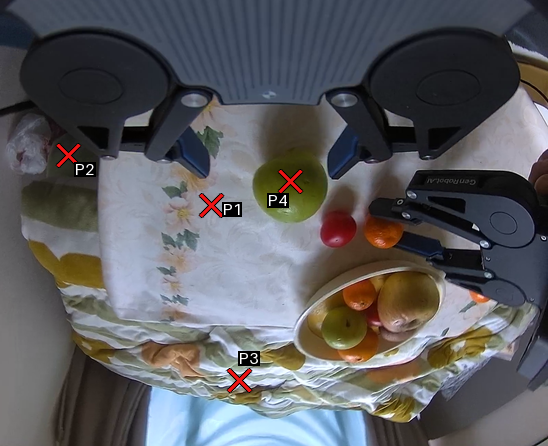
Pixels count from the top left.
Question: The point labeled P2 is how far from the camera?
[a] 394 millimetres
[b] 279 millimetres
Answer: a

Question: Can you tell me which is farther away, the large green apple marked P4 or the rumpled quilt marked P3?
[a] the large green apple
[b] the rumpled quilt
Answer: b

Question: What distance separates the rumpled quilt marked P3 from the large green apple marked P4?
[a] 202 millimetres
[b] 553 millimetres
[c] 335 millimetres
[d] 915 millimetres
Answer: d

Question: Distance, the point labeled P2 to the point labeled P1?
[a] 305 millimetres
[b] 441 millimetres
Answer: b

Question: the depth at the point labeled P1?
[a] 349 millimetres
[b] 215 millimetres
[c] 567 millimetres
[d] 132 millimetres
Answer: b

